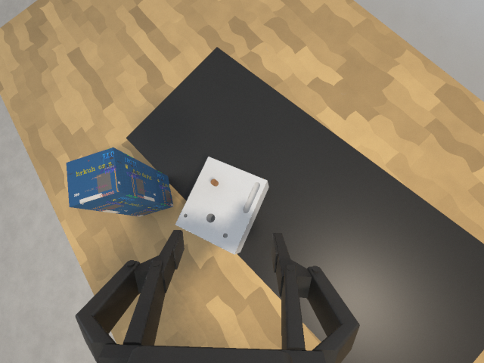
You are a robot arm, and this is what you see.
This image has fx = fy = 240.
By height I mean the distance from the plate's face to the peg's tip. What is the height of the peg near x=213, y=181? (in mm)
10
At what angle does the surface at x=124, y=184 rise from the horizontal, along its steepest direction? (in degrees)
90
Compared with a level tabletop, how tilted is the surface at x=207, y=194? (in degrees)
0
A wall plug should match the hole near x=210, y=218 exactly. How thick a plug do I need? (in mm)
11
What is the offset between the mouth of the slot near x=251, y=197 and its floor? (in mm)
6
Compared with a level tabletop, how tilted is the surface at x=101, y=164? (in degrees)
0
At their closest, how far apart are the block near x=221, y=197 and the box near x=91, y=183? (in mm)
31
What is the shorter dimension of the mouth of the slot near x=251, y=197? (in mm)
8
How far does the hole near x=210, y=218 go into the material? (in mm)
20
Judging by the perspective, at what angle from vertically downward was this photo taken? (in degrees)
16
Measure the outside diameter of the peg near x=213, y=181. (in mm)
8
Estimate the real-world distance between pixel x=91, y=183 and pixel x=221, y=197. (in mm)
135
